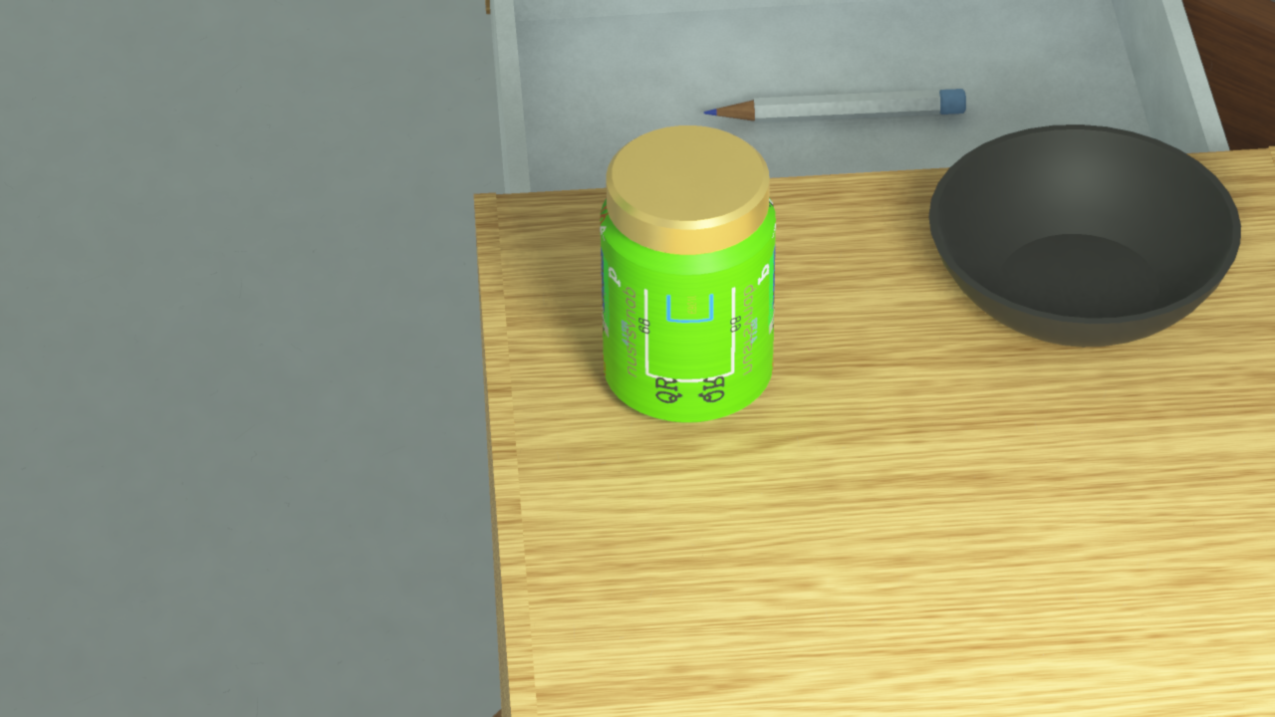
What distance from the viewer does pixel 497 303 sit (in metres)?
1.338

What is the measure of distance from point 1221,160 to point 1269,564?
0.715ft

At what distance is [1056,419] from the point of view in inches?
50.72

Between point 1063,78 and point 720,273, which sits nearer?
point 720,273

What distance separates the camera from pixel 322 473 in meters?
3.154

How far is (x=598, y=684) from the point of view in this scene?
3.924ft

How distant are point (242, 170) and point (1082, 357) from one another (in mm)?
2226

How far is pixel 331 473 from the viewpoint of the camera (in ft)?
10.349

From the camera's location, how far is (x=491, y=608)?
303.1 centimetres

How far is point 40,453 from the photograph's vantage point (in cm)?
317.7

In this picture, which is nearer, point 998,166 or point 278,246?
point 998,166

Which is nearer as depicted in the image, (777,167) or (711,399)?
(711,399)

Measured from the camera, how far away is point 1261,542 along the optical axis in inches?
48.88

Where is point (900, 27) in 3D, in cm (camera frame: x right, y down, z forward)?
(11.7, -14.7, 161.6)

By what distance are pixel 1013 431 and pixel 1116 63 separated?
0.356 meters

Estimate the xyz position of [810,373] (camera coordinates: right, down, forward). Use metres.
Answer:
(0.062, 0.006, 1.308)

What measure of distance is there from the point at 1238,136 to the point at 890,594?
500 mm

